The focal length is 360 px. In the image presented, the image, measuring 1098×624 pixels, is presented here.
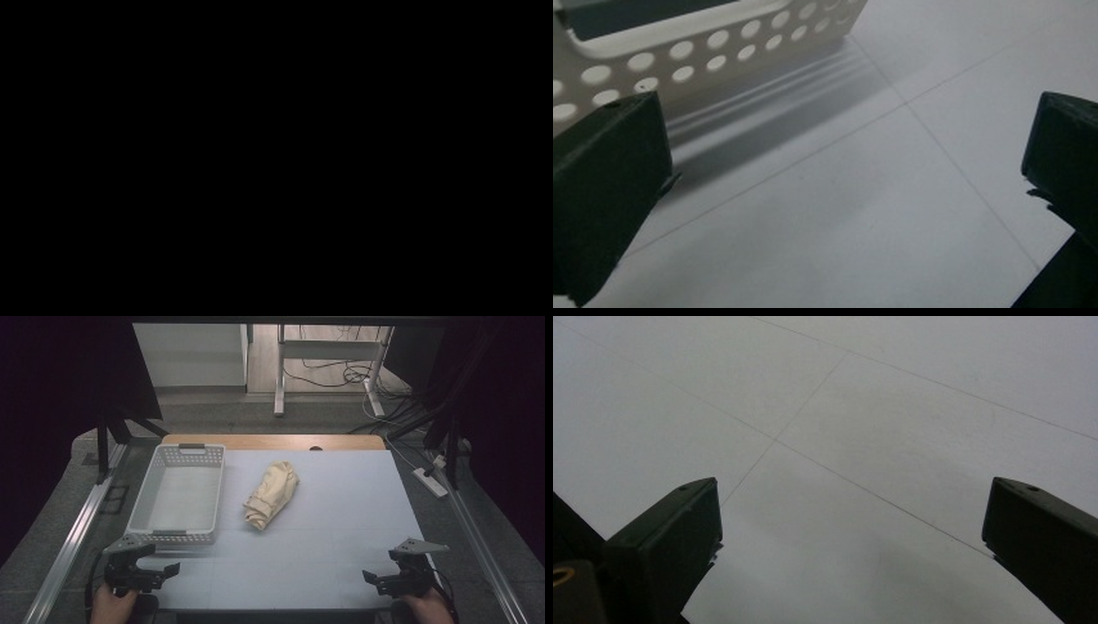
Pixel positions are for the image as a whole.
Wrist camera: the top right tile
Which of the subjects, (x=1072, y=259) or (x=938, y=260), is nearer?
(x=938, y=260)

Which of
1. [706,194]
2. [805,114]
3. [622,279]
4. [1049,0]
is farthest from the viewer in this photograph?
[1049,0]

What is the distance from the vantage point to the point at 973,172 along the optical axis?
19.4cm

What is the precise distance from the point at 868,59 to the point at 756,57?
0.072 m

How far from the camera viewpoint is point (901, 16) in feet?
0.766

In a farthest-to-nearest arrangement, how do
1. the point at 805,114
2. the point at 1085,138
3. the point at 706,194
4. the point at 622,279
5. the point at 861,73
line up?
1. the point at 861,73
2. the point at 805,114
3. the point at 706,194
4. the point at 622,279
5. the point at 1085,138

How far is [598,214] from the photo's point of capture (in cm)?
6.3

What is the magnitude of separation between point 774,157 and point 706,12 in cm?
9.1

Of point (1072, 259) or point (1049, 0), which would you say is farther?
point (1049, 0)

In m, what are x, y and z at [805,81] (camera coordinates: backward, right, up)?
(-0.189, -0.011, 0.038)

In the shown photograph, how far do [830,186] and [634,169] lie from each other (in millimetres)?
104

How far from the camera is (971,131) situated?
20.6 centimetres

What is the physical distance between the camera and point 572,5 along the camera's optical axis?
0.274ft

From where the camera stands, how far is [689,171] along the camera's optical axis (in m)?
0.152

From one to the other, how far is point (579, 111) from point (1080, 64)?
1.040ft

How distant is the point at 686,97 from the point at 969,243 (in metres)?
0.151

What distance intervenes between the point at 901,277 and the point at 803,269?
4.3 cm

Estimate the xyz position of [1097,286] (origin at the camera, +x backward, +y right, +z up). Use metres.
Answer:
(-0.188, 0.140, -0.068)

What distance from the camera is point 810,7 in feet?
0.506

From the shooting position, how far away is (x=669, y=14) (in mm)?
97

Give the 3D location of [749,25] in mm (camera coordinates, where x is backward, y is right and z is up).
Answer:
(-145, -31, 53)

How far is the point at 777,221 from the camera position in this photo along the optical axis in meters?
0.153

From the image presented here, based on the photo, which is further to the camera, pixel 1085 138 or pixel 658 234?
pixel 658 234
